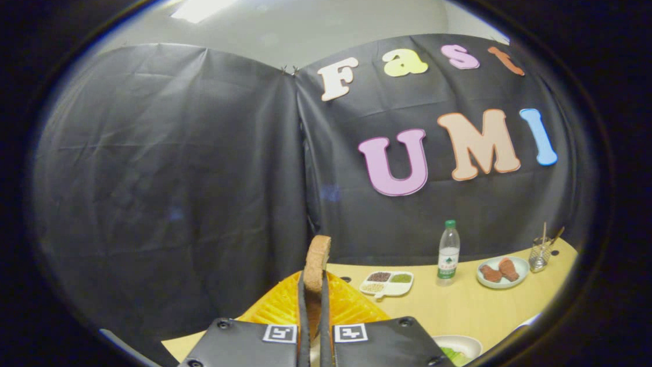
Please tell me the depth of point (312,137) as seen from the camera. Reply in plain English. From the look of it, point (312,137) is 42.6 inches from the camera.
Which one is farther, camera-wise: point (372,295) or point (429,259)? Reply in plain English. Between point (429,259) and point (372,295), the one that lies farther from the camera is point (429,259).
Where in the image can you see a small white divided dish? (386,283)
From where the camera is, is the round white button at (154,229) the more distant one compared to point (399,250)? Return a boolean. No round white button in view, so I can't say.
